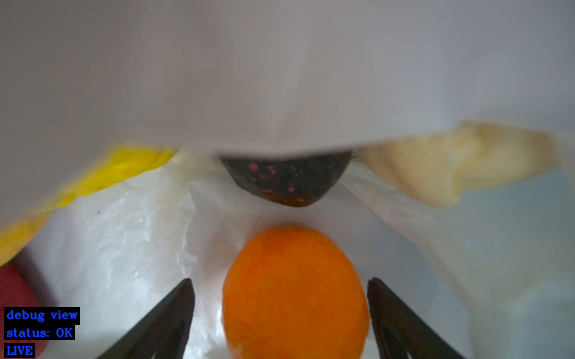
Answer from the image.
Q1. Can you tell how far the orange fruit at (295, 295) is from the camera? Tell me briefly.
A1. The distance between the lens and the orange fruit at (295, 295) is 7.8 cm.

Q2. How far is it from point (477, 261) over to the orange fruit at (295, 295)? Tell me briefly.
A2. Measured point to point, point (477, 261) and the orange fruit at (295, 295) are 12.5 cm apart.

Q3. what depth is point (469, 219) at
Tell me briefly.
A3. The camera is separated from point (469, 219) by 12.1 cm.

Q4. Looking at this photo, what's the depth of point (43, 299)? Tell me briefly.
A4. From the lens, point (43, 299) is about 11.3 cm away.

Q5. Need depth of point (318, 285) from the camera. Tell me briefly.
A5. Seen from the camera, point (318, 285) lies at a depth of 8.0 cm.

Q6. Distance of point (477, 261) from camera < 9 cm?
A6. No.

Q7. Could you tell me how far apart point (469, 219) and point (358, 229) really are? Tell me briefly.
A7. The 3D distance between point (469, 219) and point (358, 229) comes to 6.8 cm.

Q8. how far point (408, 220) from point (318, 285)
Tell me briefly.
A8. Between point (408, 220) and point (318, 285), the distance is 7.4 cm.

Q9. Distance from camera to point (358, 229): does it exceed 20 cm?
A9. No.

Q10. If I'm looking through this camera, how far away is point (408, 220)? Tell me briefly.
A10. Point (408, 220) lies at roughly 11.9 cm from the camera.

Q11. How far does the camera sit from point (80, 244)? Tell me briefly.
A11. The distance between the lens and point (80, 244) is 11.1 cm.

